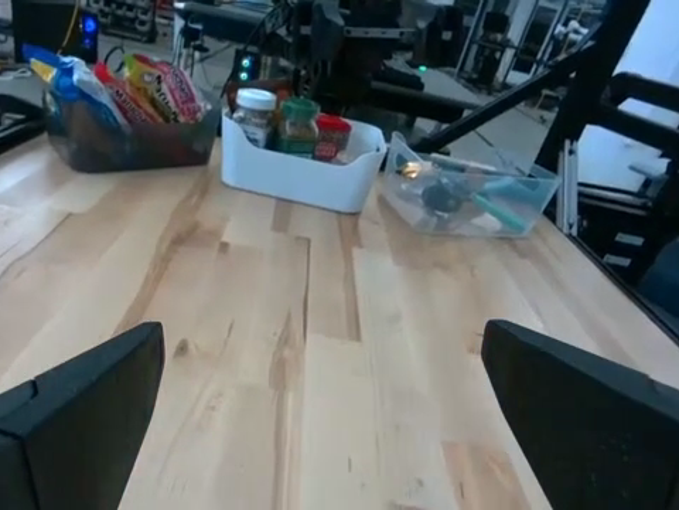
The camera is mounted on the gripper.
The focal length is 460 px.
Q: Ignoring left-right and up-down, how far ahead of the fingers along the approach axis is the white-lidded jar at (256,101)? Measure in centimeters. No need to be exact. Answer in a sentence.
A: The along-axis distance from the fingertips to the white-lidded jar at (256,101) works out to 44 centimeters.
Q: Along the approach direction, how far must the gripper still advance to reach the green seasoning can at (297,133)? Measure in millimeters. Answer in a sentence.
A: In the gripper's forward direction, the gap from the tips to the green seasoning can at (297,133) measures 445 millimeters.
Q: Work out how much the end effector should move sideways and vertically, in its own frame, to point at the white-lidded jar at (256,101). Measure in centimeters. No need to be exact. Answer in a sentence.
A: In the gripper's own frame, pointing the fingers straight at the white-lidded jar at (256,101) calls for a shift of 4 centimeters to the left and 5 centimeters up.
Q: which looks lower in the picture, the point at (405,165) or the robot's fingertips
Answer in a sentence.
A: In the picture, the robot's fingertips appear lower than the point at (405,165).
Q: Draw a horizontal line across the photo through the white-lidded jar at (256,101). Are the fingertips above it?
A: No.
